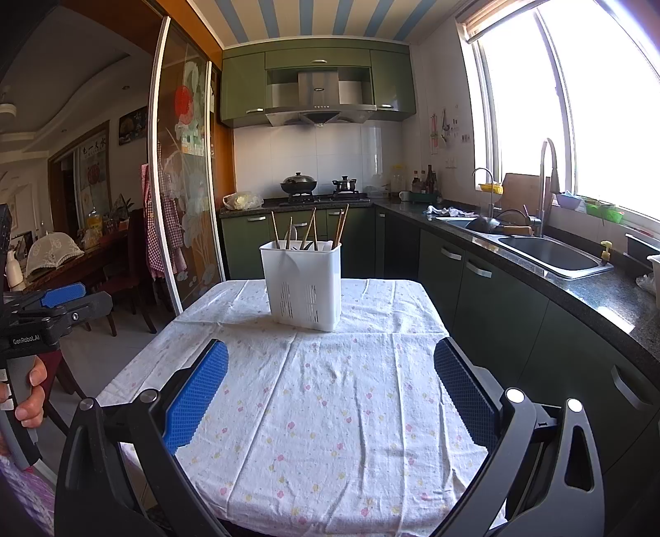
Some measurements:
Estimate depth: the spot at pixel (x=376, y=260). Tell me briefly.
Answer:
211 centimeters or so.
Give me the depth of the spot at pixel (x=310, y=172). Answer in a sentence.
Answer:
It's about 238 centimeters away.
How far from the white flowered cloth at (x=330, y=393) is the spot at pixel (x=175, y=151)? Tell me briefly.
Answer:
Just about 153 centimeters.
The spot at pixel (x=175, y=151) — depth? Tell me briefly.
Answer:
Close to 119 centimeters.
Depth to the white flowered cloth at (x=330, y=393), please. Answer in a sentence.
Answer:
I'd estimate 32 centimeters.
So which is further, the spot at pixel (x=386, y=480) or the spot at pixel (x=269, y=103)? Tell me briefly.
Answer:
the spot at pixel (x=269, y=103)
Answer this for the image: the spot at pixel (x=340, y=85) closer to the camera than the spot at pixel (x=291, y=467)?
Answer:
no
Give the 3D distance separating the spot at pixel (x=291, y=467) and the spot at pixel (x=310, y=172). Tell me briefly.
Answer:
248 centimeters or so.
